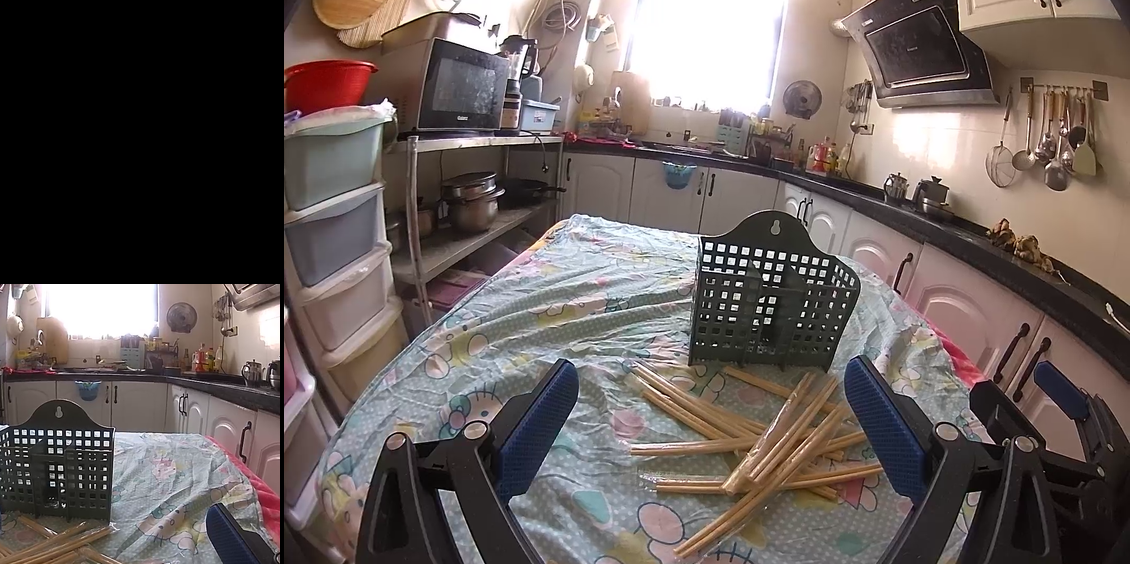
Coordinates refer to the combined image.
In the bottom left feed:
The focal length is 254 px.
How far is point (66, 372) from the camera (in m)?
2.03
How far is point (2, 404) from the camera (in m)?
1.81
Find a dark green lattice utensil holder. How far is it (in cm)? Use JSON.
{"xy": [55, 472], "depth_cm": 33.8}
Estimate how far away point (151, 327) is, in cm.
223.5
